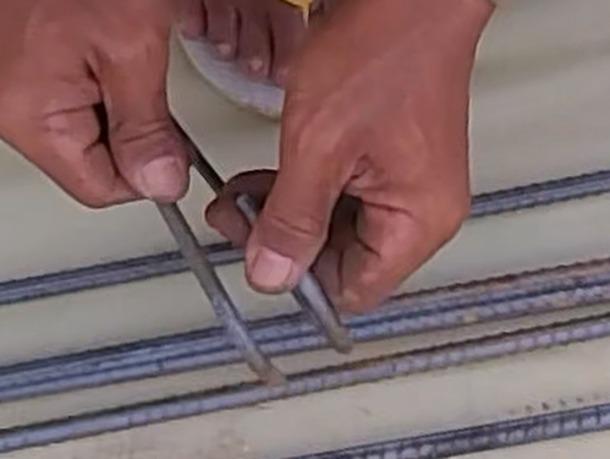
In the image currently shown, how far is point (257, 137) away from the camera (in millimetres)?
524

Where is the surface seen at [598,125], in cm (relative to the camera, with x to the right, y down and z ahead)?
(16.6, -5.9, 54.1)

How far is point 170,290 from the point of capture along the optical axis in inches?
19.07

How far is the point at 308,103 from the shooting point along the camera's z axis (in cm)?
32.0

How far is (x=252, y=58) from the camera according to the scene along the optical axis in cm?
49.8

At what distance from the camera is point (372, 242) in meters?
0.333

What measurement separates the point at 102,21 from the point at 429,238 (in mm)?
135

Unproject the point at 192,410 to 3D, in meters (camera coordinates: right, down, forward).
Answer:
(-0.053, 0.086, 0.471)

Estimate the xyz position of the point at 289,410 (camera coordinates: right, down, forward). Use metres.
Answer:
(-0.007, 0.089, 0.483)

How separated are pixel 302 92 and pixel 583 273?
21.2 cm

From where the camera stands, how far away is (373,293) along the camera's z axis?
13.25 inches

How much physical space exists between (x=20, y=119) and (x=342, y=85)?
0.368 feet

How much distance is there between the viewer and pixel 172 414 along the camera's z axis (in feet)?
1.551

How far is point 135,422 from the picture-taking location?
0.475 metres

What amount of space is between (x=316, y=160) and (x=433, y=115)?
1.69 inches

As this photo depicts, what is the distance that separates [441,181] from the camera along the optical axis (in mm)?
328
